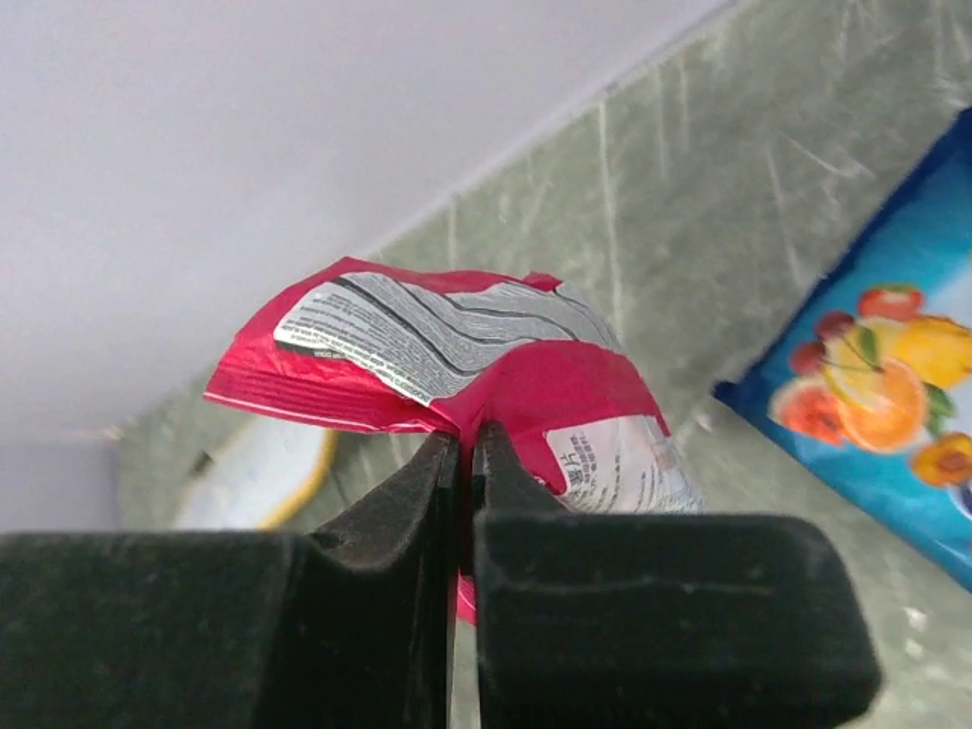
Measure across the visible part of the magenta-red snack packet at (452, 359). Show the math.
True size: about 13.2 cm
Edge pixels: (267, 304), (664, 423)
Apparent size = sqrt((664 - 267)^2 + (423 - 304)^2) = 414 px
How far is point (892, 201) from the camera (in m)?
0.320
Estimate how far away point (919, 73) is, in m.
0.341
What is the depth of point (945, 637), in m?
0.302
